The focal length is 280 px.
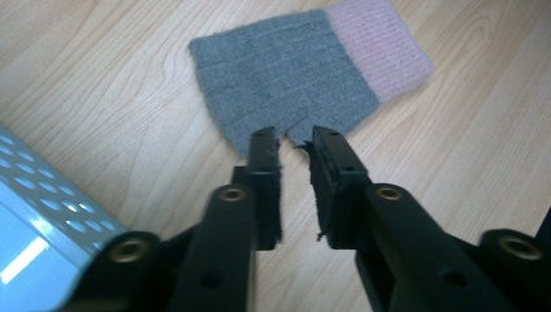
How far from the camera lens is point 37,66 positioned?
0.186 meters

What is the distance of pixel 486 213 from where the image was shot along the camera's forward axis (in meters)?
0.199

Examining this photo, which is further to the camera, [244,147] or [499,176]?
[499,176]

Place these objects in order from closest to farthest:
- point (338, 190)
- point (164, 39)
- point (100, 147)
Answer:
point (338, 190)
point (100, 147)
point (164, 39)

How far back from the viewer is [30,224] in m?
0.093

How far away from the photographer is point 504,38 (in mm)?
233

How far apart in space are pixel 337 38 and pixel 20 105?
0.216 m

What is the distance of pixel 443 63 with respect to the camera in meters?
0.222

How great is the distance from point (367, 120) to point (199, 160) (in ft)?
0.399

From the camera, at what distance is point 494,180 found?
0.205 m

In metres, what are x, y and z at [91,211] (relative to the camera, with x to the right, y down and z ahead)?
(-0.100, 0.031, 0.153)

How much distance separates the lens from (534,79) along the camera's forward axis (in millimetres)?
228

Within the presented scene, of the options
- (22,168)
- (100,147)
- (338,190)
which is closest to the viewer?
(338,190)

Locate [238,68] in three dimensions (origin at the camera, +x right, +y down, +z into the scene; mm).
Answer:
(-25, -61, 195)

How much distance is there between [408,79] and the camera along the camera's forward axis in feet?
0.650

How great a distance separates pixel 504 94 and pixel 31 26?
353mm

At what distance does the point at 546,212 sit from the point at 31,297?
0.340 metres

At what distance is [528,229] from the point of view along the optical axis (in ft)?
0.656

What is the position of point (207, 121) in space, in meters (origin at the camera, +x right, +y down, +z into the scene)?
(-0.045, -0.023, 0.191)

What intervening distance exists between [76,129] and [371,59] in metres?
0.203

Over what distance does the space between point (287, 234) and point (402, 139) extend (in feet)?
0.352

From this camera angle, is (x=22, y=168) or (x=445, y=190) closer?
(x=22, y=168)
